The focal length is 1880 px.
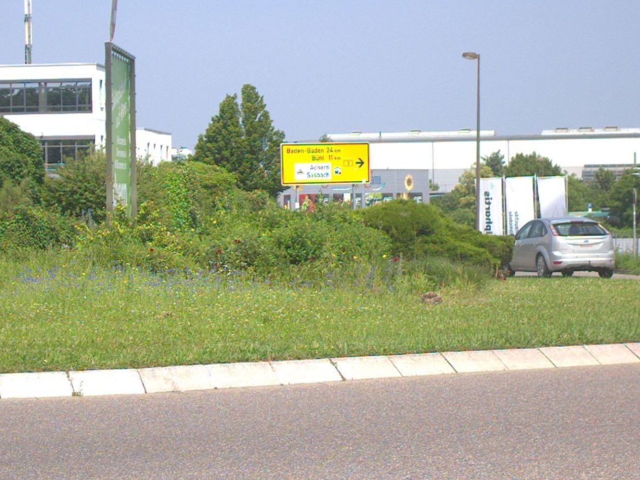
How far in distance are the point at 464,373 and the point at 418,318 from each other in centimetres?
306

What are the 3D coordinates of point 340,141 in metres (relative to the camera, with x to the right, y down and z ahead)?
(0.54, -2.59, 50.17)

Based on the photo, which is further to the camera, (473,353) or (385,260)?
(385,260)

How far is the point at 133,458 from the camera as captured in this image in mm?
10161

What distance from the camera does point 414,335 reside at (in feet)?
51.2

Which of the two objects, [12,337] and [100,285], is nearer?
[12,337]

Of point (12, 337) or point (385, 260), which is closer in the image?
point (12, 337)

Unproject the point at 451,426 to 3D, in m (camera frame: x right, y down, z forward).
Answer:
(0.79, 1.13, 11.48)

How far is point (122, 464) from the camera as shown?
9.83 m

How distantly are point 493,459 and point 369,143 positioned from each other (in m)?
40.4

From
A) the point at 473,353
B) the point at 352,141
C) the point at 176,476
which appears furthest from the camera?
the point at 352,141

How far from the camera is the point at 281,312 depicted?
57.7 feet

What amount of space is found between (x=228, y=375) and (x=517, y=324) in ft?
14.2

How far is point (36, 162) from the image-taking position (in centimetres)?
6114

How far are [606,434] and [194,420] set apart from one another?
8.19 ft

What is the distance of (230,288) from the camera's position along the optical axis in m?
18.8

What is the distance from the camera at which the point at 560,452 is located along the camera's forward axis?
10.5 m

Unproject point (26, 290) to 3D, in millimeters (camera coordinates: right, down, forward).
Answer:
(-2791, 479, 17805)

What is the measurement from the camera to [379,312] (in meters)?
18.0

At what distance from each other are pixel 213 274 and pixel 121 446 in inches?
352

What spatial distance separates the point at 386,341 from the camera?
48.7 ft

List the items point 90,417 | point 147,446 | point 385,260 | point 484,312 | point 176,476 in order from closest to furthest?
1. point 176,476
2. point 147,446
3. point 90,417
4. point 484,312
5. point 385,260

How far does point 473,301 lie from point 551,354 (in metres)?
5.09
